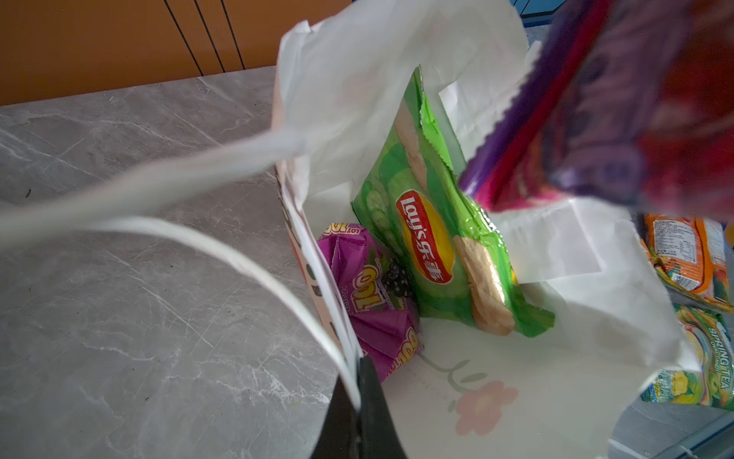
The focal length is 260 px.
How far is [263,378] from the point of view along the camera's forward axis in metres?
0.312

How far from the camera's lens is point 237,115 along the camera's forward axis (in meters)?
0.425

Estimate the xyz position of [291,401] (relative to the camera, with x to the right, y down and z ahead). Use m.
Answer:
(-0.081, 0.197, 0.308)

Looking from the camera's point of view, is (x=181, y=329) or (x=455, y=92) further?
(x=181, y=329)

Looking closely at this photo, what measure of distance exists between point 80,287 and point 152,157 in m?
0.185

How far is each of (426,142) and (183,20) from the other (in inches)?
17.62

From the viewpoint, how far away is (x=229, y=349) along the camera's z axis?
319mm

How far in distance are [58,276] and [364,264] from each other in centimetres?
39.5

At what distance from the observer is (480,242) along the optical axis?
15.0cm

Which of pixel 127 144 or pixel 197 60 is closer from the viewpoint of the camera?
pixel 127 144

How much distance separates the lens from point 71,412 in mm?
283

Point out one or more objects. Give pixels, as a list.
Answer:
- cord handle [159,186]

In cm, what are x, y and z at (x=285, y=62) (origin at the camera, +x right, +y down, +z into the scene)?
(-2.8, -5.7, 9.7)

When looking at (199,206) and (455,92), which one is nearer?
(455,92)

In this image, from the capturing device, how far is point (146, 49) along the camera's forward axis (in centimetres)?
39.9

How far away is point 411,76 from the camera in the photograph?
0.497 feet

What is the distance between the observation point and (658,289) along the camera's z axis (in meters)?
0.114

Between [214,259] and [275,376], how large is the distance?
0.164 metres
